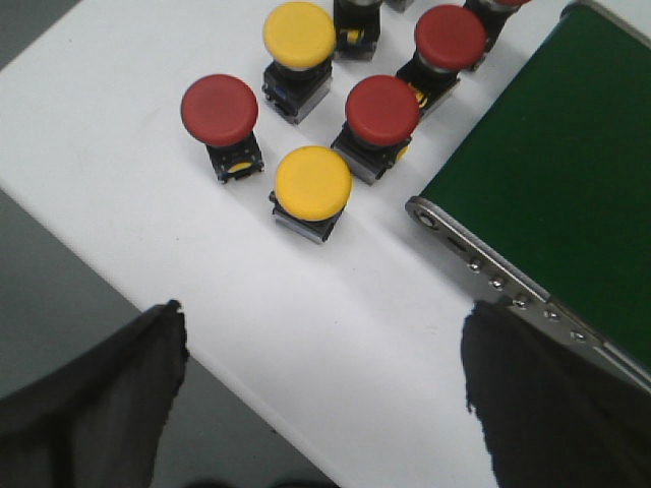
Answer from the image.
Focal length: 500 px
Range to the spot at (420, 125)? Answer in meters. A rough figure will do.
0.33 m.
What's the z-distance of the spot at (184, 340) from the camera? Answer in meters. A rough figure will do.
0.12 m.
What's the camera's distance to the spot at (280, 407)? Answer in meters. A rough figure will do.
0.29 m.
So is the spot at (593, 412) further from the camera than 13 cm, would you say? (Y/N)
N.
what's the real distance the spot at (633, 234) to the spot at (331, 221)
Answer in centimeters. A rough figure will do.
15 cm.
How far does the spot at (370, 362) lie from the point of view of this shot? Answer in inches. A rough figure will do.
12 in.
